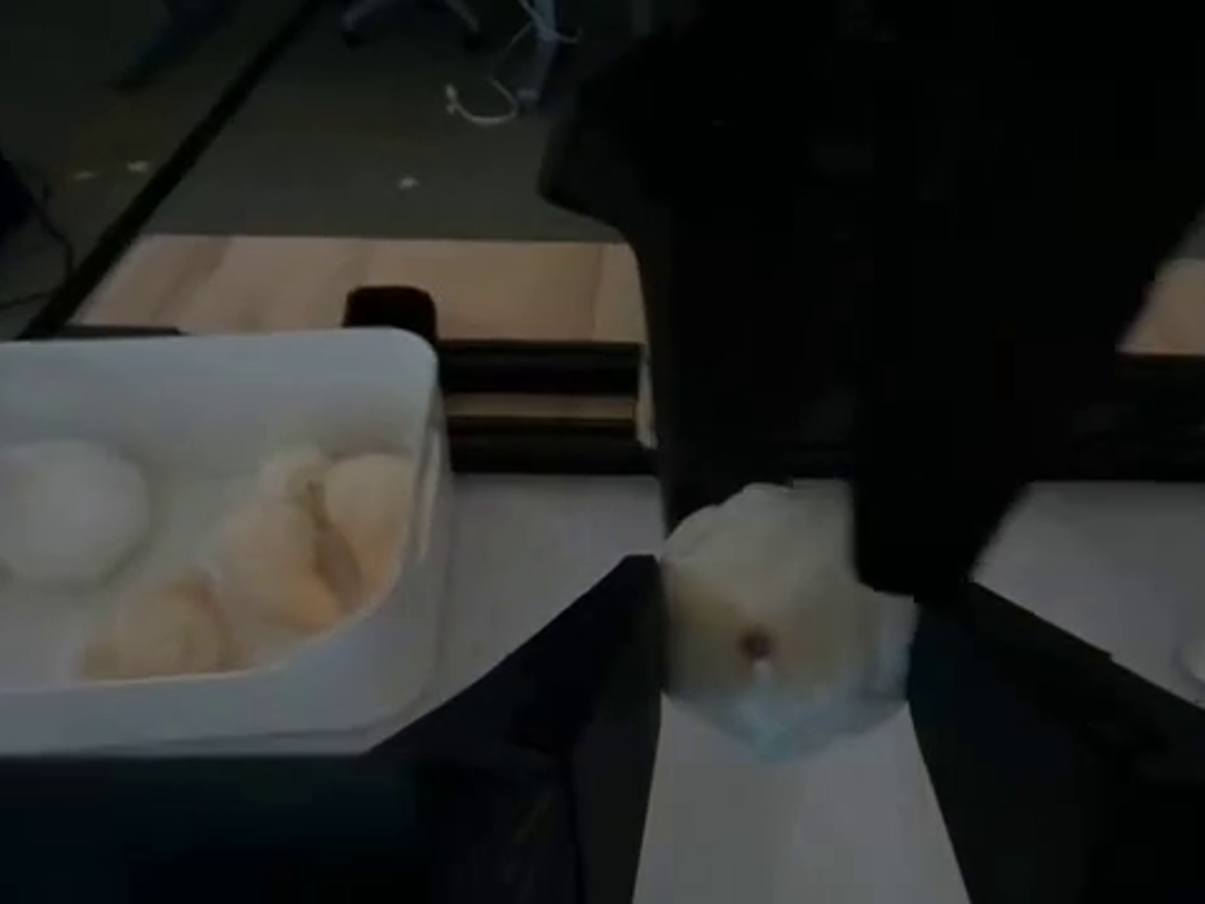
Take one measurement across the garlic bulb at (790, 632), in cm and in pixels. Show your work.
Physical size ≈ 3.6 cm
Endpoints: (785, 484), (795, 750)
Size in pixels = √((795 - 785)² + (750 - 484)²) = 266 px
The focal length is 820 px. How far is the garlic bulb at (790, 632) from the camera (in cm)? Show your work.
Depth = focal length · physical size / size in pixels = 820 · 3.6 / 266 = 11.1 cm
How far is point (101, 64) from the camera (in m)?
2.439
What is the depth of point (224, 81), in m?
2.397
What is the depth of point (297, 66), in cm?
248.4
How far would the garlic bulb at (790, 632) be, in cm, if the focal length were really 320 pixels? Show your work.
Depth = focal length · physical size / size in pixels = 320 · 3.6 / 266 = 4.3 cm
